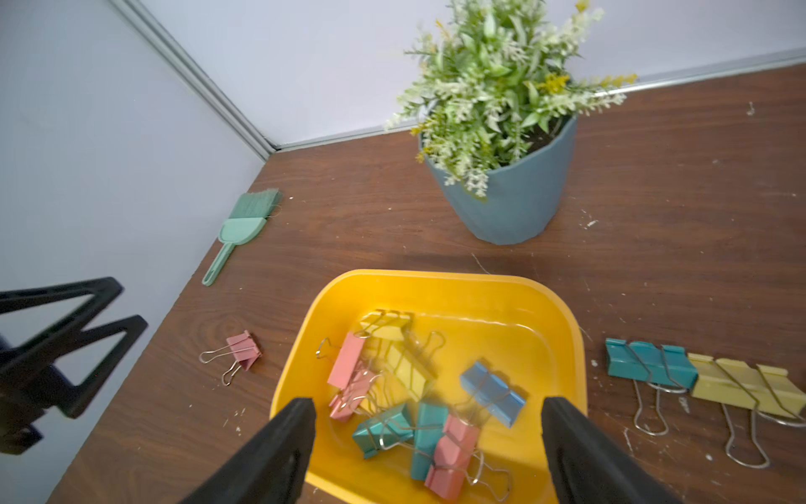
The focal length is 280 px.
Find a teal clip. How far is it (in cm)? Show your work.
Position in the image: (649, 362)
Edges: (648, 382), (653, 345)
Span in the image = √((653 − 648)² + (382 − 345)²) = 37 px
Physical span ≈ 2.7 cm
Depth = focal length × physical span / span in the image = 280 × 2.7 / 37 = 20.4 cm
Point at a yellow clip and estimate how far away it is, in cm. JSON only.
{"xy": [746, 383], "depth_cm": 18.7}
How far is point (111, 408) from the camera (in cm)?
44.0
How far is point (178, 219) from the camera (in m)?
0.55
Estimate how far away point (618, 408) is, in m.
0.22
